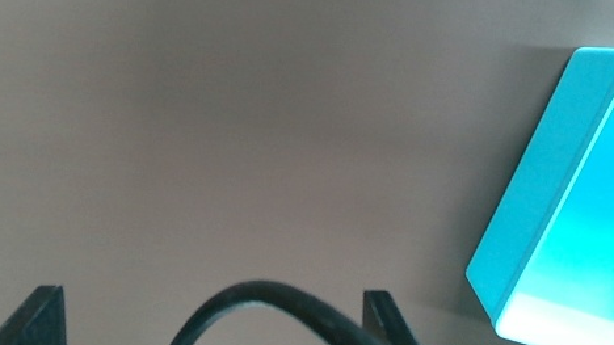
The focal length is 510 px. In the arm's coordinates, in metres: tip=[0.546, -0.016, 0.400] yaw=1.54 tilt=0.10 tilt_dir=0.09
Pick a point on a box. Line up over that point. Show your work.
Box: pixel (543, 206)
Spot straight below the gripper: (217, 299)
Offset right in the picture ≈ 0.294 m
Offset up in the picture ≈ -0.099 m (measured in the arm's xy plane; from this camera angle, the point appears above the landing spot)
Picture right, in the arm's axes = (cos(yaw), sin(yaw)) = (cos(1.54), sin(1.54)) = (0.031, 1.000)
Picture up, in the arm's axes = (-sin(yaw), cos(yaw)) = (-1.000, 0.031)
Move = offset right × picture right + offset up × picture up = 0.294 × (0.031, 1.000) + (-0.099) × (-1.000, 0.031) = (0.108, 0.291) m
Goal = tip + move = (0.546, -0.016) + (0.108, 0.291) = (0.654, 0.275) m
Length of the move = √(0.108² + 0.291²) = 0.310 m
Lined up to begin with (within 0.02 m)? 0.310 ≥ 0.02, so no
